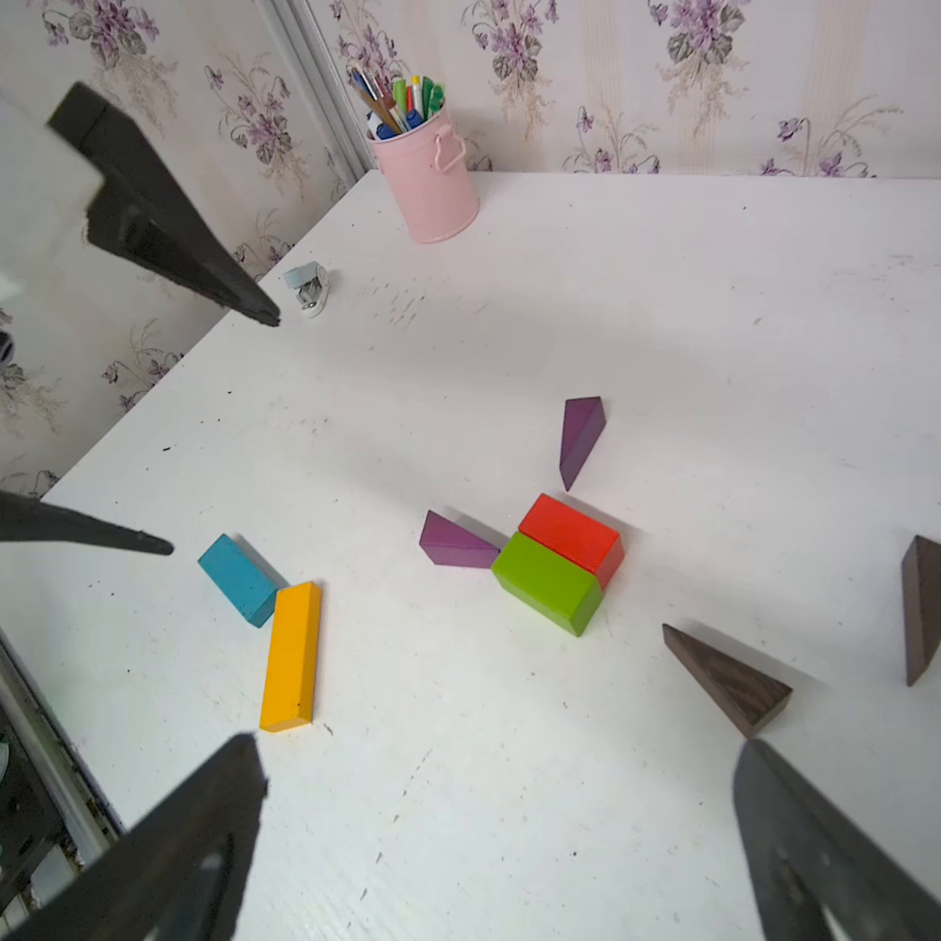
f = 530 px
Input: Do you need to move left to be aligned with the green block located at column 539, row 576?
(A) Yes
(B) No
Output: (B)
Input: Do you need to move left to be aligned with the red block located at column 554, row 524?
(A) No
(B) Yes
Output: (A)
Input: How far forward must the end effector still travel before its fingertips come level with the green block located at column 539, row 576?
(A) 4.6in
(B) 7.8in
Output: (B)
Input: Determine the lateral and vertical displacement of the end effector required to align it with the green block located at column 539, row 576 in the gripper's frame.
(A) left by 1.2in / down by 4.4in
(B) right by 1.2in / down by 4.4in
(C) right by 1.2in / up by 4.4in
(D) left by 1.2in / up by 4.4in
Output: (B)
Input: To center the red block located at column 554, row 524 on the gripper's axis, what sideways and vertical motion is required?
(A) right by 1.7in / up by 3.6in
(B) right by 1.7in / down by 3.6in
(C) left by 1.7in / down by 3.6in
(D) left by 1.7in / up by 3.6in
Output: (B)
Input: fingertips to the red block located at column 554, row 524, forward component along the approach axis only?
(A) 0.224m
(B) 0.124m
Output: (A)
